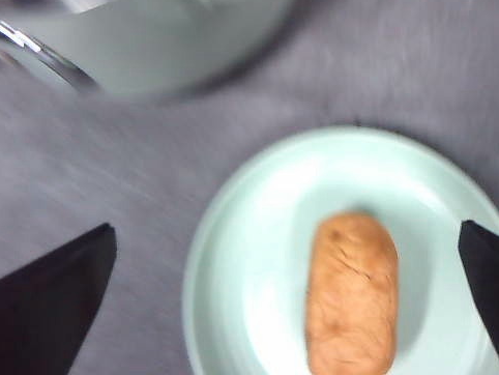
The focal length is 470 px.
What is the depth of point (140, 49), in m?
0.273
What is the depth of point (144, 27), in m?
0.259
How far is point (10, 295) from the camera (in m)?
0.085
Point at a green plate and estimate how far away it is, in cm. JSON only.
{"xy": [247, 265], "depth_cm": 30.6}
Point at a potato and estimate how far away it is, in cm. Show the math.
Location: (353, 281)
Edges: (307, 293), (397, 293)
Span in pixels = 397 - 307 = 90 px
Real span ≈ 4.7 cm
Distance = focal length × real span / span in pixels = 470 × 4.7 / 90 = 24.5 cm
